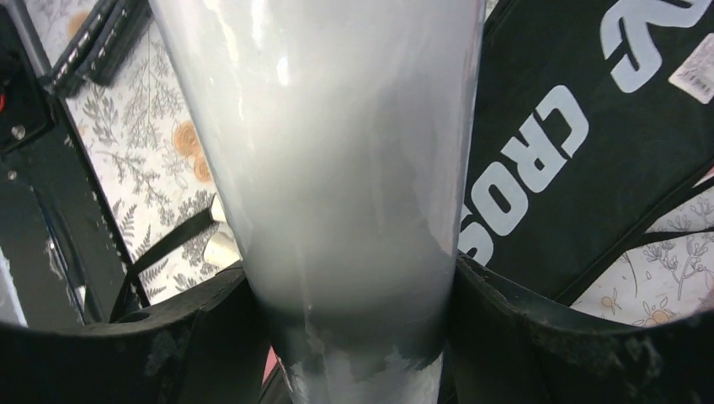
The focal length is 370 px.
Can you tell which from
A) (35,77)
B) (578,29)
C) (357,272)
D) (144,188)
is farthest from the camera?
(35,77)

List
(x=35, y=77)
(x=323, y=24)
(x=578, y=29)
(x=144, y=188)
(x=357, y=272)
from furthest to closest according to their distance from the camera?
(x=35, y=77)
(x=144, y=188)
(x=578, y=29)
(x=357, y=272)
(x=323, y=24)

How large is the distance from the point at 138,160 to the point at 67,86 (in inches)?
4.93

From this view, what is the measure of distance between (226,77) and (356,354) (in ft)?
0.24

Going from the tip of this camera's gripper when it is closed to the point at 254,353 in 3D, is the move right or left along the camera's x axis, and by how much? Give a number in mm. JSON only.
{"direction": "left", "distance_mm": 32}

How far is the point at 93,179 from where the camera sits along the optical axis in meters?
0.40

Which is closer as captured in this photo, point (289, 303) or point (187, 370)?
point (187, 370)

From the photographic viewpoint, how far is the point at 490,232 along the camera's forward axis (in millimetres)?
302

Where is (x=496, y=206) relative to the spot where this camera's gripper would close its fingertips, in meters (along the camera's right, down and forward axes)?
(0.115, -0.018, 0.156)

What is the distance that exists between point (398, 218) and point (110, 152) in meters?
0.44

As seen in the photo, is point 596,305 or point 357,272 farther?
point 596,305

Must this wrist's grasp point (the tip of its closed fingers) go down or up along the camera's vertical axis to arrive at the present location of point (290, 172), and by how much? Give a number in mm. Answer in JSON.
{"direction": "up", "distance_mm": 25}

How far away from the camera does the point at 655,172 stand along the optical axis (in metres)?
0.30

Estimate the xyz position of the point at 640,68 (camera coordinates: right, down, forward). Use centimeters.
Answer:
(23.7, -11.6, 30.4)

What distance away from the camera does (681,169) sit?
294 mm

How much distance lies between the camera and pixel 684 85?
299 millimetres

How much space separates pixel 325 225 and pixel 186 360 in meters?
0.04

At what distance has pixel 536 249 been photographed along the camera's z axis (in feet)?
0.97

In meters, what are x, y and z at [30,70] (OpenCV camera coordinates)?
(-0.391, -0.161, 0.428)

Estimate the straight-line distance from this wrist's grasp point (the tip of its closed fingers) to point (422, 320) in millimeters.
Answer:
55

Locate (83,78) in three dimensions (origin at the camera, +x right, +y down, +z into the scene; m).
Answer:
(-0.307, -0.142, 0.399)

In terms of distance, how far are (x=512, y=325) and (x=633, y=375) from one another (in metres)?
0.03

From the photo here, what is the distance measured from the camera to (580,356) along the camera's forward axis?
0.169 feet

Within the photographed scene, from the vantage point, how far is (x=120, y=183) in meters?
0.39

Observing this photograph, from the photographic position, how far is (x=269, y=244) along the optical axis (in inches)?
3.16

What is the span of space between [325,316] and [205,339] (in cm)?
2.7
